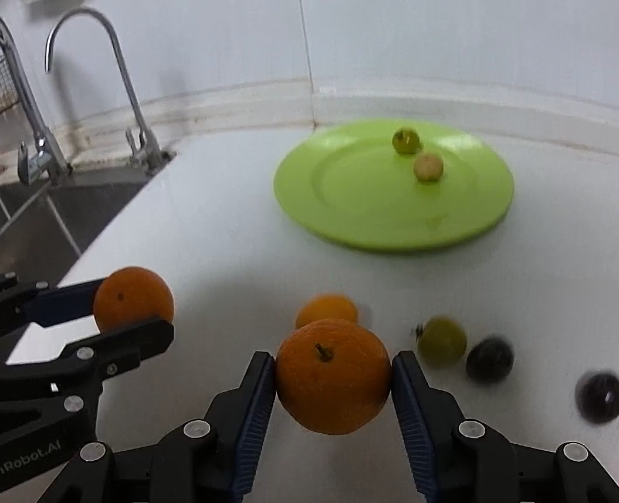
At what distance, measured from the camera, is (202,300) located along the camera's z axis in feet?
0.84

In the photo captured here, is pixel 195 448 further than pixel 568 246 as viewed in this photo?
No

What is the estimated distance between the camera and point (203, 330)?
23.5 centimetres

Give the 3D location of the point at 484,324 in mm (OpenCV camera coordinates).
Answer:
(109, 45, 204)

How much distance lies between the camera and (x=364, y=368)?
10.4 cm

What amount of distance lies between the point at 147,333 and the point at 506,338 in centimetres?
19.7

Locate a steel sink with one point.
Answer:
(10, 235)

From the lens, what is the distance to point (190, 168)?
1.390 ft

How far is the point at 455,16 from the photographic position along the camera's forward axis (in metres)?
0.32

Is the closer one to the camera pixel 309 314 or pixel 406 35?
pixel 309 314

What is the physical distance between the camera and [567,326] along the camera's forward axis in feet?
0.62

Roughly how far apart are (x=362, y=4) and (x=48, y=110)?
2.156 ft

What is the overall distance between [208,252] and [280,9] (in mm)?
312

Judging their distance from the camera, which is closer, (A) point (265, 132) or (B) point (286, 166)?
(B) point (286, 166)

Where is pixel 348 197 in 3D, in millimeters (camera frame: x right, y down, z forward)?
(34, -48, 316)

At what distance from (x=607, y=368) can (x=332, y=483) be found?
0.587ft

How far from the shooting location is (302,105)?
0.45 meters

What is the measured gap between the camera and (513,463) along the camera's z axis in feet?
0.19
